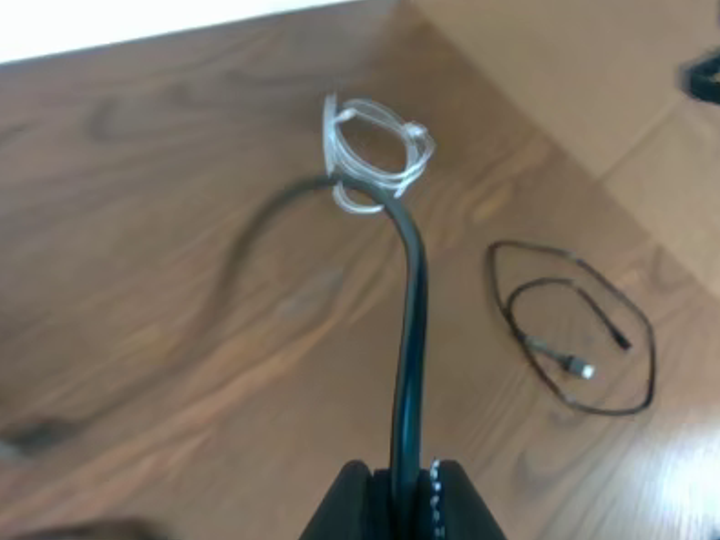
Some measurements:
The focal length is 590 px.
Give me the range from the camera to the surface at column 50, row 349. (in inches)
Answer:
roughly 15.6 in
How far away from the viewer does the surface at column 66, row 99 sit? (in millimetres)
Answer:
roughly 520 mm
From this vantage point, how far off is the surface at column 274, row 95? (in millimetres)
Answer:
roughly 637 mm
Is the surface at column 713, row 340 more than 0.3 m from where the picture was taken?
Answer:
yes
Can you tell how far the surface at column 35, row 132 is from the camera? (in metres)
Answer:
roughly 0.489 m
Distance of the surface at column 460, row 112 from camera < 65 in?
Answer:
yes
